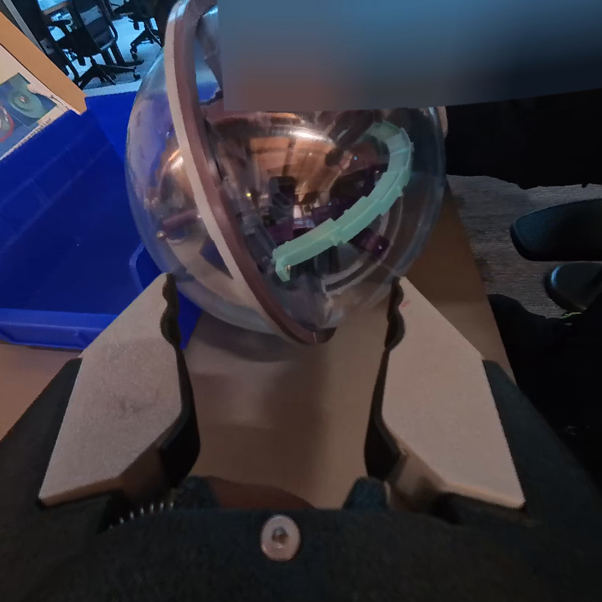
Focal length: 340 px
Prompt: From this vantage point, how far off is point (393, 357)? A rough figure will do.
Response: Approximately 9 cm.

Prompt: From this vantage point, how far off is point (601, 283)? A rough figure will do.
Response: Approximately 112 cm.

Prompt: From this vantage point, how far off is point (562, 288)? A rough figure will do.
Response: Approximately 114 cm.

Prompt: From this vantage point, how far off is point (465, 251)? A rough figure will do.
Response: Approximately 30 cm.

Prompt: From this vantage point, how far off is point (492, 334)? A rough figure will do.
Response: Approximately 24 cm.

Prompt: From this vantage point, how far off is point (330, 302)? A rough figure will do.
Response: Approximately 13 cm.

